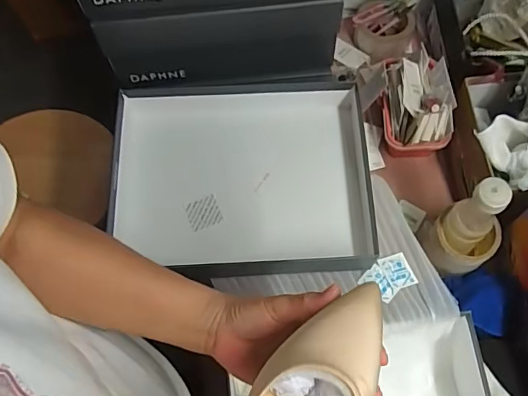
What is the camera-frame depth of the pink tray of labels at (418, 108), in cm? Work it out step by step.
Edges: (421, 47), (421, 153)
Actual size across the line of sight ≈ 16.7 cm
Size in pixels = 153 − 47 = 106 px
Focal length ≈ 470 px
Distance from the camera = focal length × actual size ÷ size in pixels = 470 × 16.7 ÷ 106 = 74.0 cm
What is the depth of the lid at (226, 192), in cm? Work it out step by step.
Edges: (111, 180), (370, 180)
Actual size across the line of sight ≈ 32.6 cm
Size in pixels = 370 − 111 = 259 px
Distance from the camera = focal length × actual size ÷ size in pixels = 470 × 32.6 ÷ 259 = 59.2 cm
